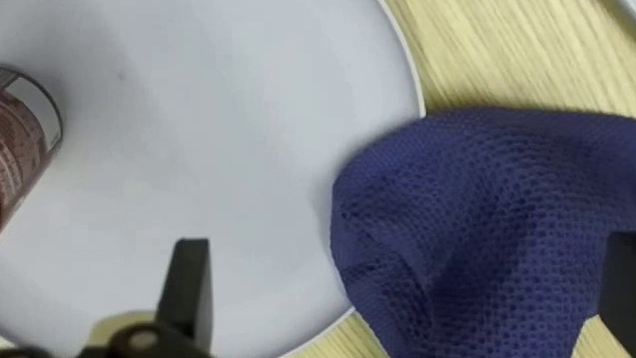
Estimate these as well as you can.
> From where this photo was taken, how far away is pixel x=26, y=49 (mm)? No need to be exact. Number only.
334
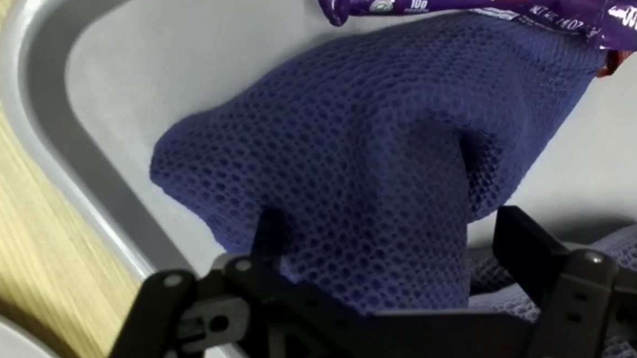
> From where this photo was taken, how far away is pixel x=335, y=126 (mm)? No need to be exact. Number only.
151
